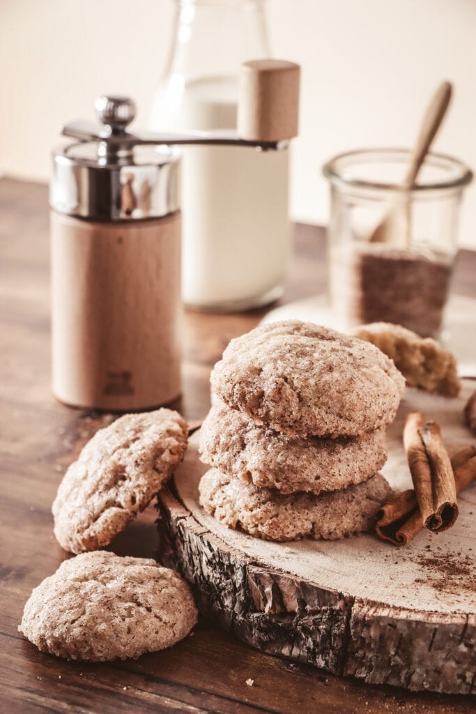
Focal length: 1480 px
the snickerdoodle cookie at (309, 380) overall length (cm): 6.8
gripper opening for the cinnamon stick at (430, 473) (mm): 16
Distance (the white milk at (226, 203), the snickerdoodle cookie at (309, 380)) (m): 0.267
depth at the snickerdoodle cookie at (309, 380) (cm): 53.2
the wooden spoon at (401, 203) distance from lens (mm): 757
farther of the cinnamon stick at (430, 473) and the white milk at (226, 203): white milk
